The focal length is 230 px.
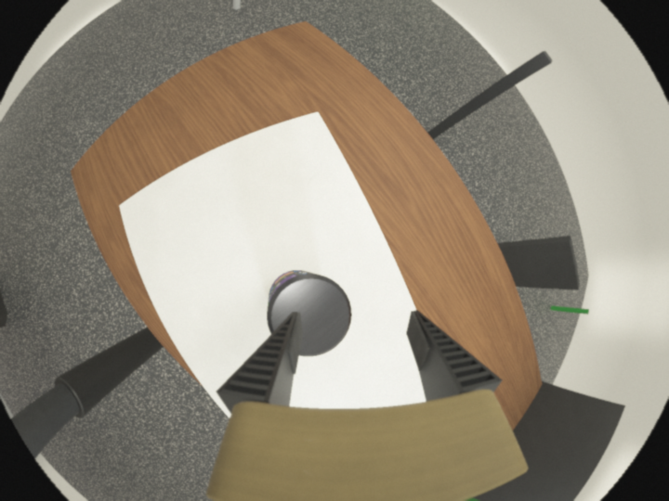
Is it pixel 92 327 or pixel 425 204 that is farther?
pixel 92 327

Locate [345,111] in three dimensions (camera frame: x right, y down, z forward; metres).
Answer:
(0.017, -0.226, 0.322)

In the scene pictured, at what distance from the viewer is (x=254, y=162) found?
28.0 cm

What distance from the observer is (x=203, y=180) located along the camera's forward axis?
260 mm

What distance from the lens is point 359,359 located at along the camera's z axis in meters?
0.306

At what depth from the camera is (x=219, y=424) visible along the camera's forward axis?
0.954 metres

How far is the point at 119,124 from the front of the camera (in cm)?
21.5

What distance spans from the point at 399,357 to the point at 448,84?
2409mm

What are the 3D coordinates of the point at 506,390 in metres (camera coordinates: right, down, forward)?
(0.481, 0.391, 0.418)

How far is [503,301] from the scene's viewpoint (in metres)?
0.405

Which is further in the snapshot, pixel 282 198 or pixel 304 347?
pixel 282 198

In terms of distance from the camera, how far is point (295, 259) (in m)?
0.290

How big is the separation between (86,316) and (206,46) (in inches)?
80.58

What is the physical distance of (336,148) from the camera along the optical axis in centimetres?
31.3

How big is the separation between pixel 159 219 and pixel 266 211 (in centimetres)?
15.3

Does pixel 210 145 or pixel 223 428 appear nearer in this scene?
pixel 210 145

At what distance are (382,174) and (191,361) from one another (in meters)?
0.390
